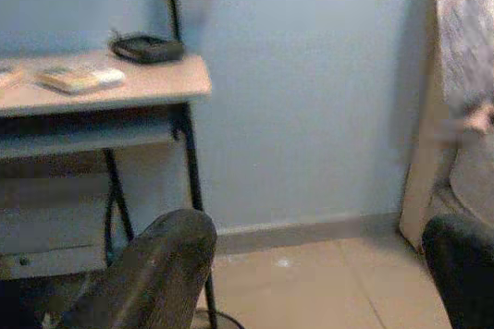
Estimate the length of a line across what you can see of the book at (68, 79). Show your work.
Real span ≈ 13.0 cm
Endpoints: (37, 79), (123, 81)
Span in the image = √((123 - 37)² + (81 - 79)²) = 86 px
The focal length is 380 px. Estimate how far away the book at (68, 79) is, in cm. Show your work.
Distance from the camera = focal length × real span / span in the image = 380 × 13.0 / 86 = 57.4 cm
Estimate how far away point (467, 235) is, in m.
0.08
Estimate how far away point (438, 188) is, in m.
1.12
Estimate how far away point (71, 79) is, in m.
0.57
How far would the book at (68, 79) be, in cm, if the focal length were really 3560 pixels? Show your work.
Distance from the camera = focal length × real span / span in the image = 3560 × 13.0 / 86 = 538.1 cm
